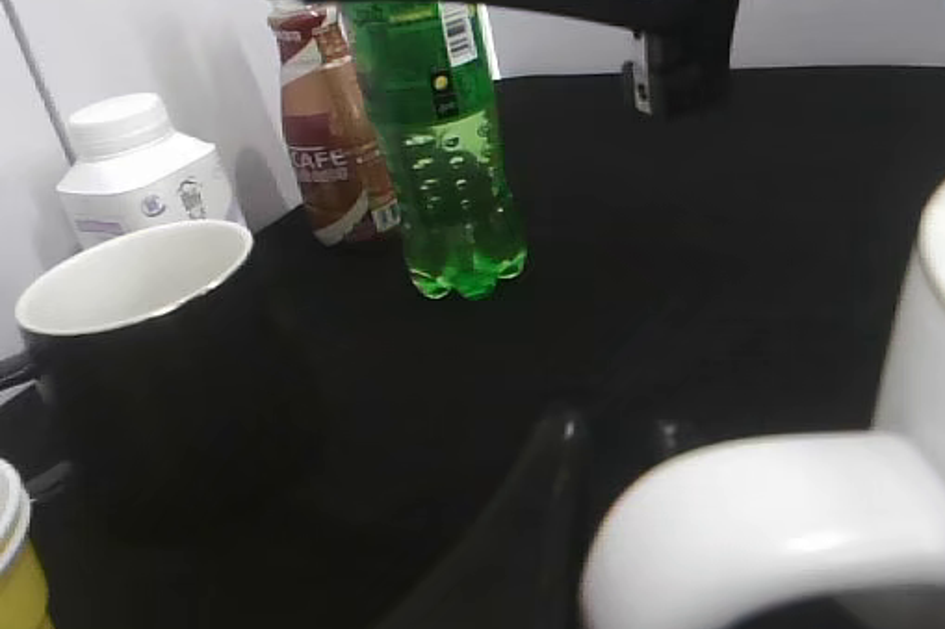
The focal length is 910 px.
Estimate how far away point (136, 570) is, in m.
0.285
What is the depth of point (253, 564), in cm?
28.0
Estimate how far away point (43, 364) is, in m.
0.276
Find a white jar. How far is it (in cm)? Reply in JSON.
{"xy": [130, 167], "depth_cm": 36.5}
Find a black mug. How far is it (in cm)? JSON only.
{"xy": [138, 346], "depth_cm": 27.3}
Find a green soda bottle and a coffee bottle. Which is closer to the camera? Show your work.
Green soda bottle: pixel (439, 141), depth ≈ 37.4 cm
Coffee bottle: pixel (323, 134), depth ≈ 45.1 cm
Compare the depths: 37.4 < 45.1
Answer: green soda bottle
